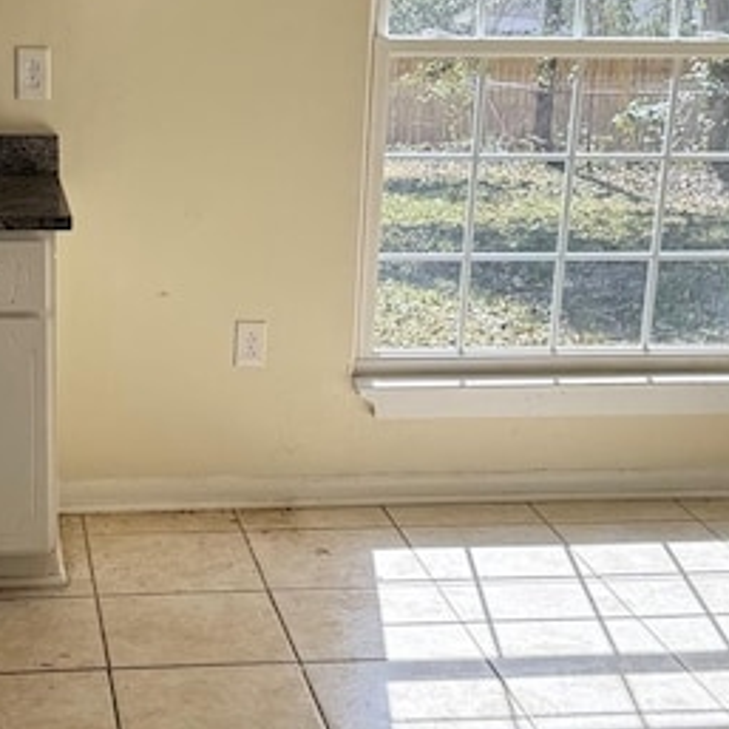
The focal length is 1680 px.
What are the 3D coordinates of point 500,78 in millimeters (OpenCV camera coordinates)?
(336, -716, 4314)

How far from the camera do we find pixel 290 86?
4157 mm

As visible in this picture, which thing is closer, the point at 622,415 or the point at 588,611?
the point at 588,611

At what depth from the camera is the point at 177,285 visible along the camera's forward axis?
422 centimetres

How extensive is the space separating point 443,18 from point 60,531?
5.25ft

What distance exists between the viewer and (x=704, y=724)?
10.9 feet

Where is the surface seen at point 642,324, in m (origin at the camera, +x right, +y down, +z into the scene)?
(0.74, -0.10, 4.59)

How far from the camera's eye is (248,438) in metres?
4.37

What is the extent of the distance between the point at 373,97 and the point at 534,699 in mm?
1604

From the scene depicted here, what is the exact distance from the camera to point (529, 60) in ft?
14.1

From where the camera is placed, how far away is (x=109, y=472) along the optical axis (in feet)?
14.2

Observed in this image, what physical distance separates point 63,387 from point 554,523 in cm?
132

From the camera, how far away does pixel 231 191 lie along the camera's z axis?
4187 millimetres

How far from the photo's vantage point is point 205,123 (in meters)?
4.13

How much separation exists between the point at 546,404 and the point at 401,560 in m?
0.67

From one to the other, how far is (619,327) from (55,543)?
1.67 metres

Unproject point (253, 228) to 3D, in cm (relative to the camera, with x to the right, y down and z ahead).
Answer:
(-28, -34, 423)

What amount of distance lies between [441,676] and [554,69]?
1.67 meters

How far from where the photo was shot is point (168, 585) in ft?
12.7
